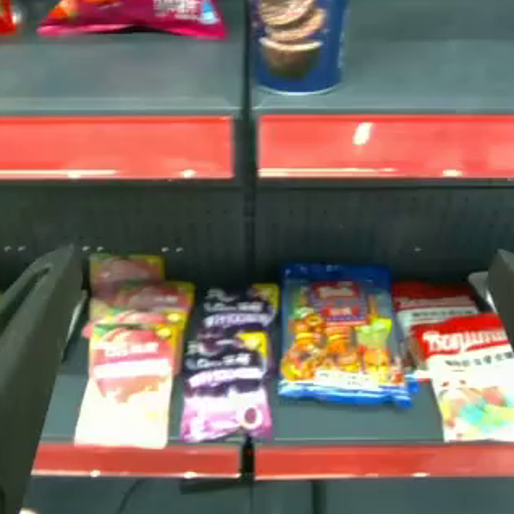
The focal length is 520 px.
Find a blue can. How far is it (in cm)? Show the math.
Location: (298, 39)
Opposite edges: (257, 42), (340, 42)
Size in the image = 340 - 257 = 83 px
Physical size ≈ 5.4 cm
Depth = focal length · physical size / size in the image = 520 · 5.4 / 83 = 33.8 cm
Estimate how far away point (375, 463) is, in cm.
62.7
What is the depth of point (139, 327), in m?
0.705
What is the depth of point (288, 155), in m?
0.332
